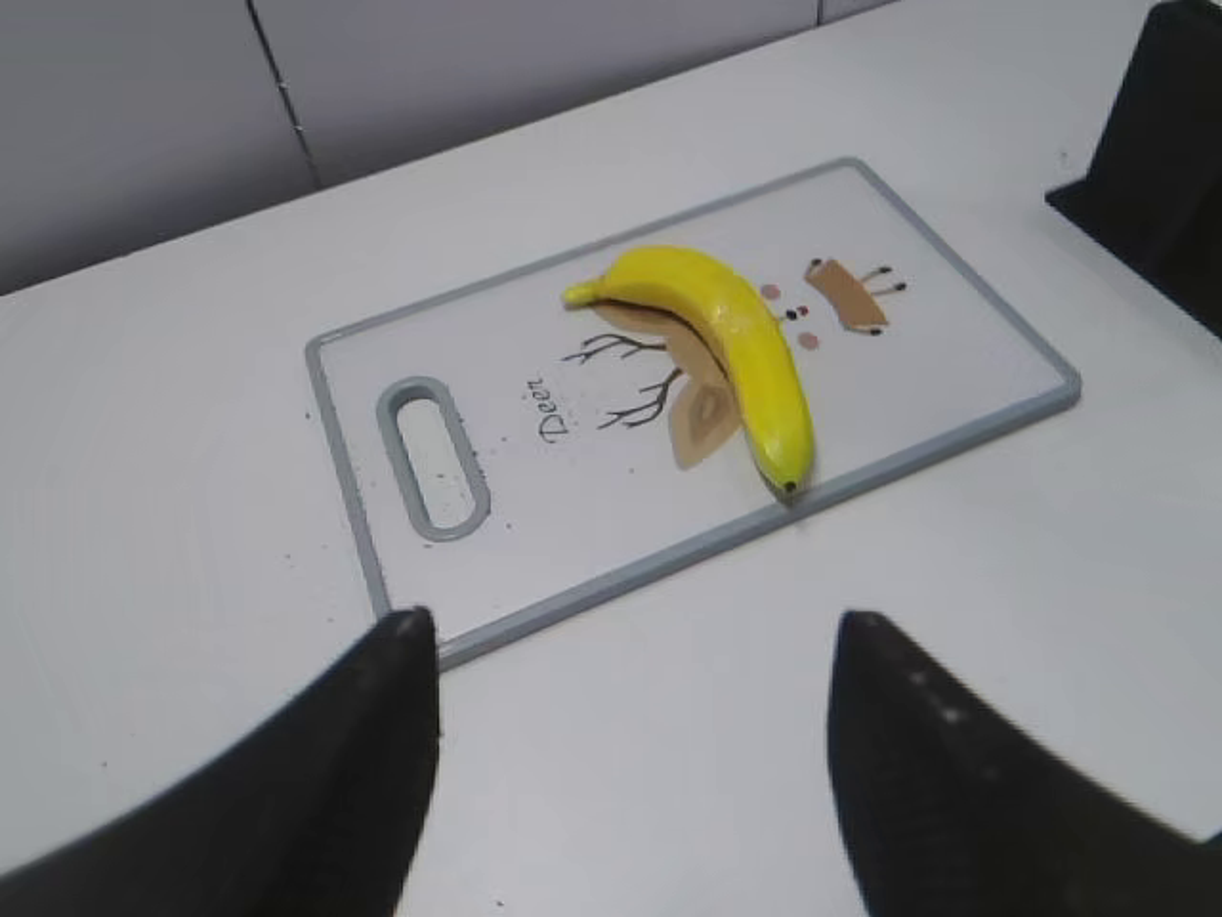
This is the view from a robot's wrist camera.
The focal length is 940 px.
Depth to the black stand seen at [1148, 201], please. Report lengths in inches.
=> 20.4 inches.
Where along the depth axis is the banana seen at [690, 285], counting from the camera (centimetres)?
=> 50.0 centimetres.
